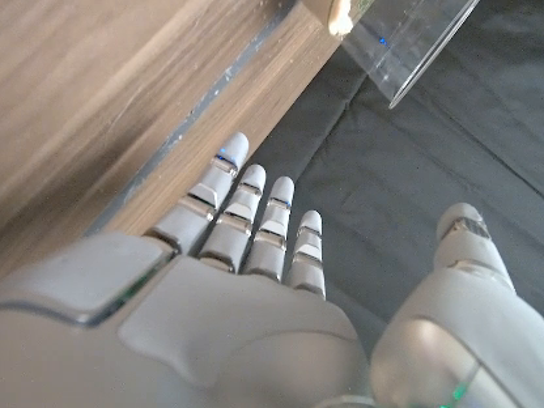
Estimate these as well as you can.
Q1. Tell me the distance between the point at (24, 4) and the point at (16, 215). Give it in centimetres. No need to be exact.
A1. 9 cm.

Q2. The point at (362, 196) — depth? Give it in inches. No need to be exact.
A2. 21 in.

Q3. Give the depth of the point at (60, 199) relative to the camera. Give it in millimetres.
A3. 174 mm.

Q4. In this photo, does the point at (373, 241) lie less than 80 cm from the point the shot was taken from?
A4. Yes.

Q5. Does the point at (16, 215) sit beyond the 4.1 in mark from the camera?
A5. Yes.

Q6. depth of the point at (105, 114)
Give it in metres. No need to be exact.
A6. 0.16 m.

